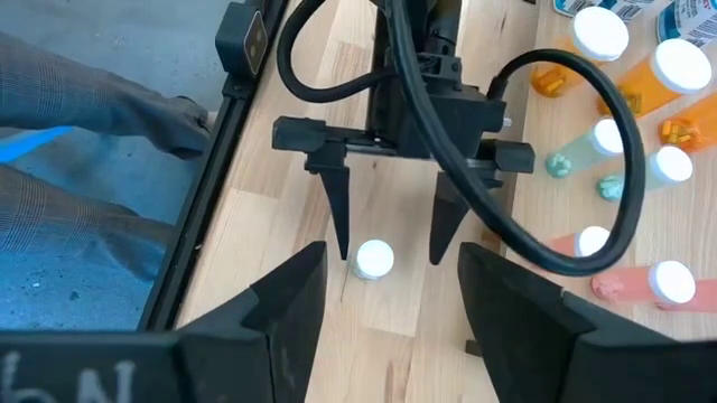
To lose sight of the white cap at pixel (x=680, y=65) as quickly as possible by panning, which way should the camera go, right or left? left
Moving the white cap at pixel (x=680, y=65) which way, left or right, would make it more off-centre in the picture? right
